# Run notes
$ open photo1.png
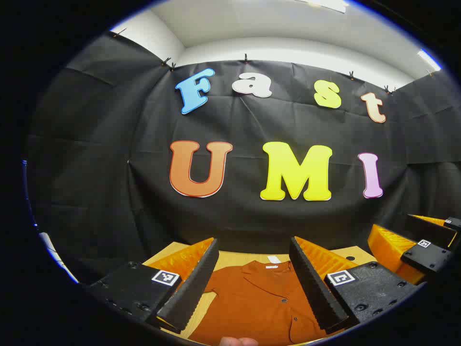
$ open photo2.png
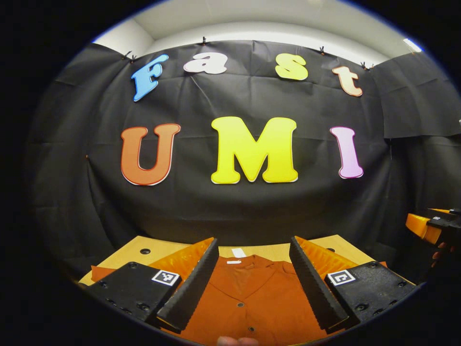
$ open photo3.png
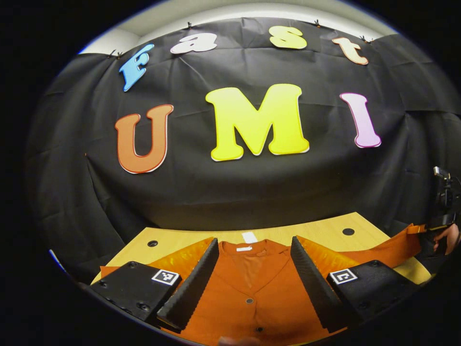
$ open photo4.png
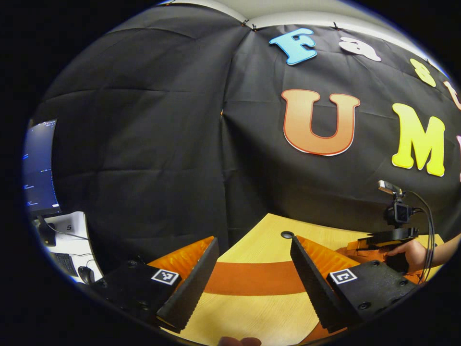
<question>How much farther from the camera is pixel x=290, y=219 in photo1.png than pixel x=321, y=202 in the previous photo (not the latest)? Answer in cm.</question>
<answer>9.0</answer>
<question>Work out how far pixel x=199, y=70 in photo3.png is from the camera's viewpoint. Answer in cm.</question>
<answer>51.1</answer>
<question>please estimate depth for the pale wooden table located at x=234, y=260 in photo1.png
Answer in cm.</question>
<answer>65.1</answer>
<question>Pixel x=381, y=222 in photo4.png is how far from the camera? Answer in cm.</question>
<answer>36.7</answer>
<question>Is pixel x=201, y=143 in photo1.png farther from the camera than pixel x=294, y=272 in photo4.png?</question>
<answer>Yes.</answer>
